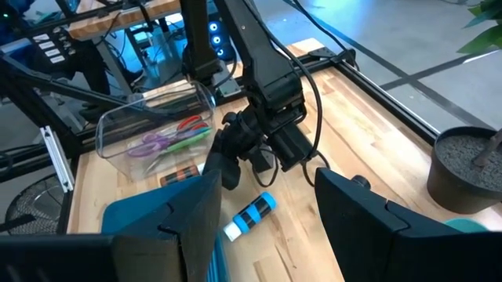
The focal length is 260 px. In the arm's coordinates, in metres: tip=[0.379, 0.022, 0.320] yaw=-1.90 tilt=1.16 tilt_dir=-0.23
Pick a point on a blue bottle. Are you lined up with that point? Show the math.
Blue bottle: pixel (250, 217)
Going straight down, the gripper lands: below the image
Offset right in the image ≈ -0.074 m
Offset up in the image ≈ 0.145 m
Image right, in the arm's axes = (cos(yaw), sin(yaw)) = (cos(-1.90), sin(-1.90)) = (-0.323, -0.946)
Image up, in the arm's axes = (-sin(yaw), cos(yaw)) = (0.946, -0.323)
Move = offset right × image right + offset up × image up = -0.074 × (-0.323, -0.946) + 0.145 × (0.946, -0.323) = (0.161, 0.023) m
Target = tip + move = (0.379, 0.022) + (0.161, 0.023) = (0.540, 0.045) m
Length of the move = √(0.161² + 0.023²) = 0.163 m
Lined up (within 0.02 m)? 0.163 ≥ 0.02, so no
